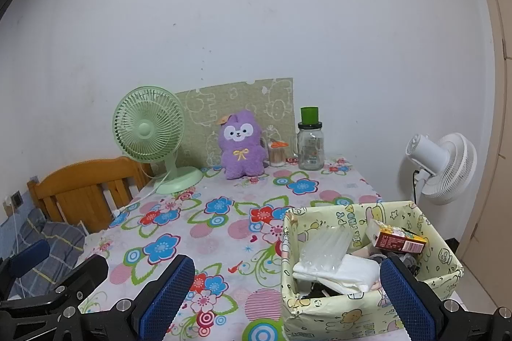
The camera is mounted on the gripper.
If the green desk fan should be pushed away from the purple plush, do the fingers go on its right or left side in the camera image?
Right.

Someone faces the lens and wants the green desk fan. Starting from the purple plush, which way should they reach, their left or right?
Right.

